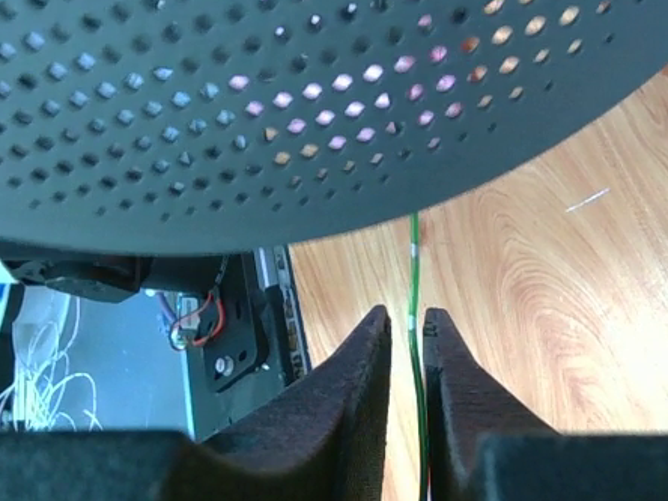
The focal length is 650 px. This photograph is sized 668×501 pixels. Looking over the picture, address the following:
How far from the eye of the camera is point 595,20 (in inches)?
3.10

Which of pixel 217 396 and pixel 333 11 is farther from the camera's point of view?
pixel 217 396

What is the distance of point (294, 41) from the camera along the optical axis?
0.084 m

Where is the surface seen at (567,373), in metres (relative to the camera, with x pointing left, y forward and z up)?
(-0.101, 0.268, -0.053)

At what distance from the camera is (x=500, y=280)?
30.4cm

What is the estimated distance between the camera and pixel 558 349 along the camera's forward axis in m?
0.273

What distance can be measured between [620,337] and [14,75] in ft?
0.759

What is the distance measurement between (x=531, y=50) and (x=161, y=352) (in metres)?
0.543

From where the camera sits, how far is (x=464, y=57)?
0.275ft

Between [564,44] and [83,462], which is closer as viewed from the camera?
[83,462]

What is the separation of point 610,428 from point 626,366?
2.6 cm

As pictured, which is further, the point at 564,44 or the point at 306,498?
the point at 564,44

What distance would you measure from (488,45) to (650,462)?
0.064m

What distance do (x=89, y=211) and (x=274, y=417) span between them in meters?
0.048

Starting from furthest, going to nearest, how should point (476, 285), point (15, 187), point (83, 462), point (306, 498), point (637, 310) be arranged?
1. point (476, 285)
2. point (637, 310)
3. point (15, 187)
4. point (306, 498)
5. point (83, 462)

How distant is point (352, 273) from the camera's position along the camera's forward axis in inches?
15.59

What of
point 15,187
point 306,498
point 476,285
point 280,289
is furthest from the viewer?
point 280,289

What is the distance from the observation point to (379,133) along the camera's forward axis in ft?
0.307

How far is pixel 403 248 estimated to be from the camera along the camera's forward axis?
362 millimetres

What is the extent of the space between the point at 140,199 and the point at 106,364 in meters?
0.619

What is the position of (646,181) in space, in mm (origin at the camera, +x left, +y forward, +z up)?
(-129, 250, 29)

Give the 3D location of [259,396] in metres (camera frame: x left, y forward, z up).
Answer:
(0.048, 0.455, -0.099)

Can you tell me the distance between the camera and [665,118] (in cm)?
24.6
